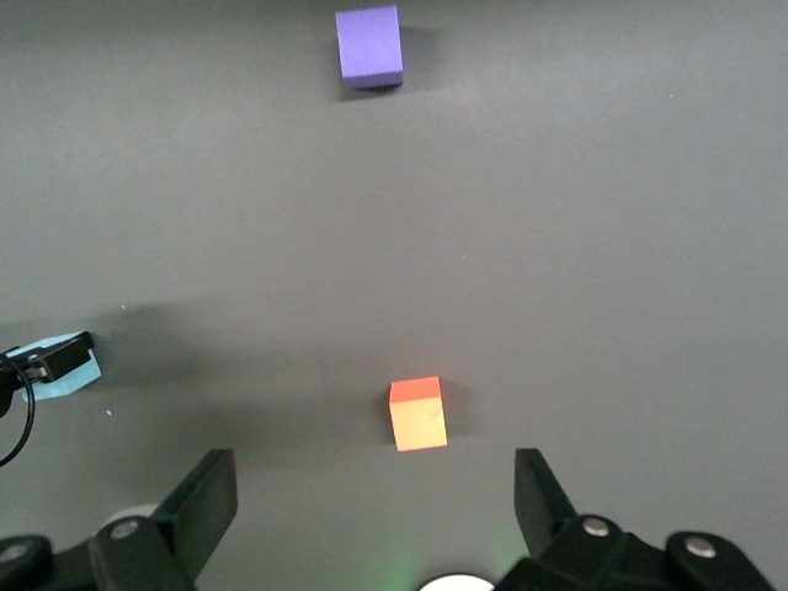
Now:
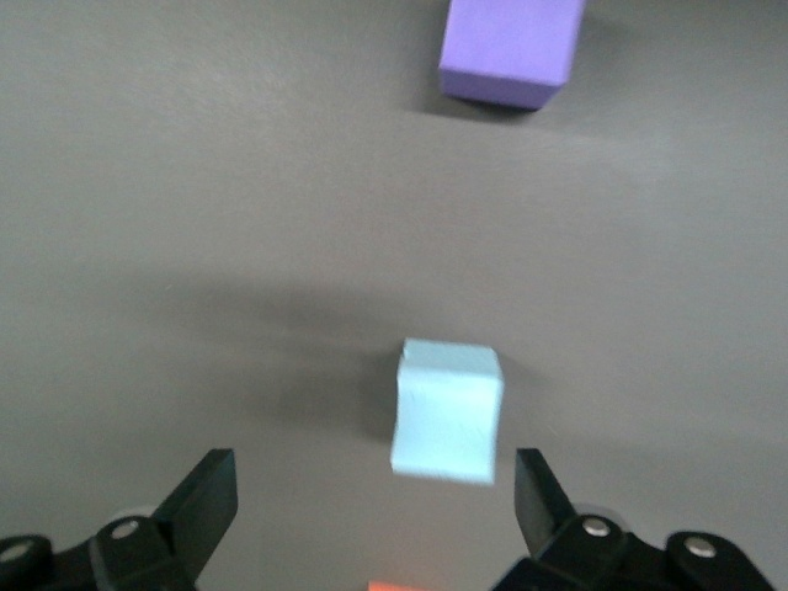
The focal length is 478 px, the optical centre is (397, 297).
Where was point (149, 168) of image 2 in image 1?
[201, 174]
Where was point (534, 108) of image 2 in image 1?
[400, 83]
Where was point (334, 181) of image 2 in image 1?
[305, 152]
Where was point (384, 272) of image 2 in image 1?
[347, 194]
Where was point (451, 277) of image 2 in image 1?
[383, 187]
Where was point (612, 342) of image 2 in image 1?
[479, 197]
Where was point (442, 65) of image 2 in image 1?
[343, 76]
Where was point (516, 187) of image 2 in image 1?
[403, 128]
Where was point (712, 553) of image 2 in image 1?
on the gripper
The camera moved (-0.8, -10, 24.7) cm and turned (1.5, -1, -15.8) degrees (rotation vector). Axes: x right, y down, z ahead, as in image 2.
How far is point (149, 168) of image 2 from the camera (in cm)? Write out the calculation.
In image 1: (201, 174)
Lens distortion: small
Without the rotation = (201, 174) rotated by (-1.5, 1, 15.8) degrees = (251, 141)
Disparity in x = 251 - 149 = 102 px
Pixels from centre = 251 - 397 = -146 px
Depth = (focal length · move right - pixels from centre · move ahead) / disparity = (478 · (-0.8) - (-146) · 24.7) / 102 = (-382.4 - (-3606.2)) / 102 = 3223.8 / 102 = 31.6 cm
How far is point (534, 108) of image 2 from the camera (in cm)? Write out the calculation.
In image 1: (400, 83)
Lens distortion: small
Without the rotation = (400, 83) rotated by (-1.5, 1, 15.8) degrees = (464, 107)
Disparity in x = 464 - 534 = -70 px
Pixels from centre = 464 - 397 = 67 px
Depth = (focal length · move right - pixels from centre · move ahead) / disparity = (478 · (-0.8) - 67 · 24.7) / (-70) = (-382.4 - 1654.9) / (-70) = -2037.3 / (-70) = 29.1 cm
